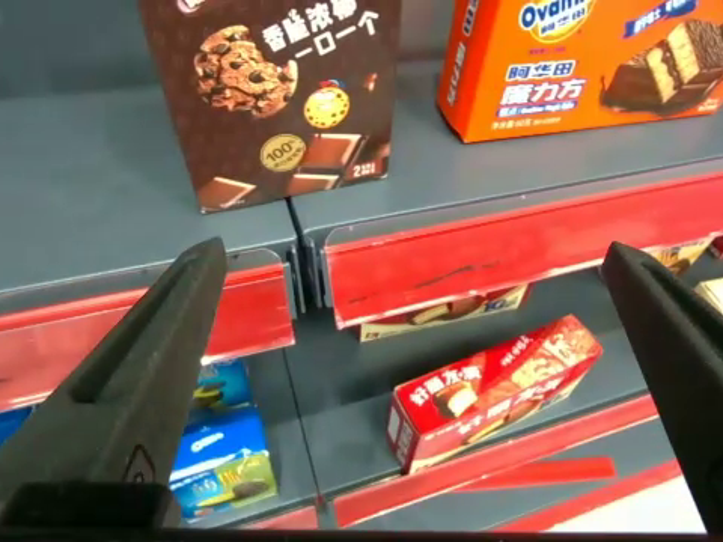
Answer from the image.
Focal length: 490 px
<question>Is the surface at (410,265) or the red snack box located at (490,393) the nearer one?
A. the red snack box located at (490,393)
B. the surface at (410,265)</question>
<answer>B</answer>
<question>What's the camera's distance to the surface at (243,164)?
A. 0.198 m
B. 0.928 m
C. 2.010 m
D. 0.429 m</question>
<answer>A</answer>
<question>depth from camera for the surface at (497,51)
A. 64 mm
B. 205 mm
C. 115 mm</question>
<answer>B</answer>
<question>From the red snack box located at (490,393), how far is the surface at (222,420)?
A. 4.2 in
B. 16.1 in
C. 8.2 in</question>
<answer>C</answer>
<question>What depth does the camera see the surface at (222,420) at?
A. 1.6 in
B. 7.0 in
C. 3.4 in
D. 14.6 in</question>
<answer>D</answer>
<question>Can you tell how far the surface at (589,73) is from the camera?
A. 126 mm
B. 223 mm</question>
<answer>B</answer>
